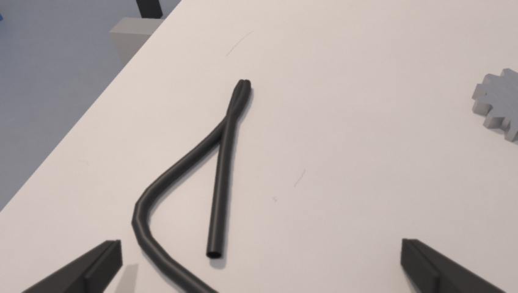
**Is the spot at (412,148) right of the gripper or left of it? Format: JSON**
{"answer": "right"}

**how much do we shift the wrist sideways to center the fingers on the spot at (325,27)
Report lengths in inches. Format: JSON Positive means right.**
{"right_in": 1.8}

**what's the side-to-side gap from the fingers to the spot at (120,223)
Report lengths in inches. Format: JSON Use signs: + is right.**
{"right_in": -2.5}

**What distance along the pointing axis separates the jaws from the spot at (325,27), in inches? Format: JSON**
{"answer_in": 6.0}

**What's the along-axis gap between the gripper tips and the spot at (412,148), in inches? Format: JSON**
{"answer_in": 1.9}

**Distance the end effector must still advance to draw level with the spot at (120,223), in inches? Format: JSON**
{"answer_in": 1.1}

